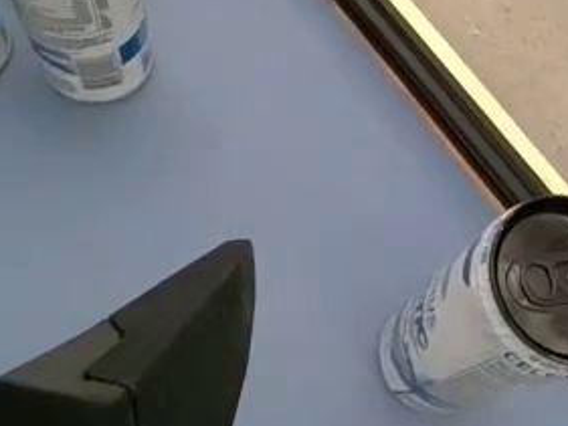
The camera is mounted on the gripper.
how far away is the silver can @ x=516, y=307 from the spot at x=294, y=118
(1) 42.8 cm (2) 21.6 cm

(2) 21.6 cm

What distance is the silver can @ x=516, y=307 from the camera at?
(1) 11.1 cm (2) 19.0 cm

(2) 19.0 cm

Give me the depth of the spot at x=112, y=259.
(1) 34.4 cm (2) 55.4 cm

(1) 34.4 cm

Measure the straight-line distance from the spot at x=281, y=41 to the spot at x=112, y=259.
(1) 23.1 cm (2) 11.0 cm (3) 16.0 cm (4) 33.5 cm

(3) 16.0 cm

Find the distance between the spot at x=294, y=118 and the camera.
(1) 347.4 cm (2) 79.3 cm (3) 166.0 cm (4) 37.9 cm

(4) 37.9 cm

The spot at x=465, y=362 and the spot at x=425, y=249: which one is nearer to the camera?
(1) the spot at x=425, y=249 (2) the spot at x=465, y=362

(2) the spot at x=465, y=362

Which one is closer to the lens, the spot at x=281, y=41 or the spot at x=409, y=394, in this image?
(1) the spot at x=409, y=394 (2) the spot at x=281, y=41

(1) the spot at x=409, y=394

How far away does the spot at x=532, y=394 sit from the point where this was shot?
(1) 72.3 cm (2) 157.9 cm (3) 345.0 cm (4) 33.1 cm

(4) 33.1 cm

